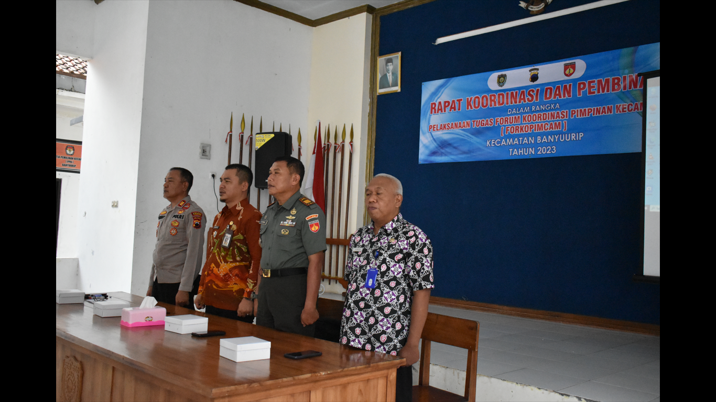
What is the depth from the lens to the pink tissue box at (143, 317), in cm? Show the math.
Edge pixels: (121, 317), (166, 315)
Actual size across the view ≈ 18.6 cm
Size in the image = sqrt((166 - 121)^2 + (317 - 315)^2) = 45 px
Focal length ≈ 530 px
Depth = focal length * actual size / size in the image = 530 * 18.6 / 45 = 219.1 cm
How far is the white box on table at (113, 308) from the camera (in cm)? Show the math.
Edge pixels: (93, 308), (130, 306)
Actual size across the view ≈ 17.0 cm
Size in the image = sqrt((130 - 93)^2 + (308 - 306)^2) = 37 px
Depth = focal length * actual size / size in the image = 530 * 17.0 / 37 = 243.5 cm
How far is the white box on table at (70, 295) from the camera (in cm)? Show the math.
Edge pixels: (56, 296), (84, 296)
Actual size across the view ≈ 14.9 cm
Size in the image = 84 - 56 = 28 px
Depth = focal length * actual size / size in the image = 530 * 14.9 / 28 = 282.0 cm
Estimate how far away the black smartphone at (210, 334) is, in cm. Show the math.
Edge pixels: (191, 335), (225, 332)
Actual size across the view ≈ 12.9 cm
Size in the image = sqrt((225 - 191)^2 + (335 - 332)^2) = 34 px
Depth = focal length * actual size / size in the image = 530 * 12.9 / 34 = 201.1 cm
